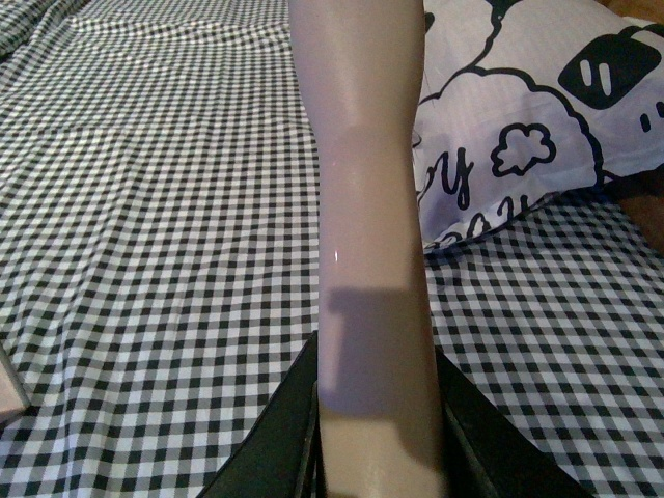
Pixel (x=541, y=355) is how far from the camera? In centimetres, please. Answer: ~39.0 cm
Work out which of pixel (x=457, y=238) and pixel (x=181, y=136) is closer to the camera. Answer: pixel (x=457, y=238)
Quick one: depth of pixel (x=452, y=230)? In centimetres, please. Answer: ~46.9 cm
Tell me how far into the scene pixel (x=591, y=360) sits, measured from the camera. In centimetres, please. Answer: ~38.5 cm
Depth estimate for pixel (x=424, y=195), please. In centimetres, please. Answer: ~47.7 cm
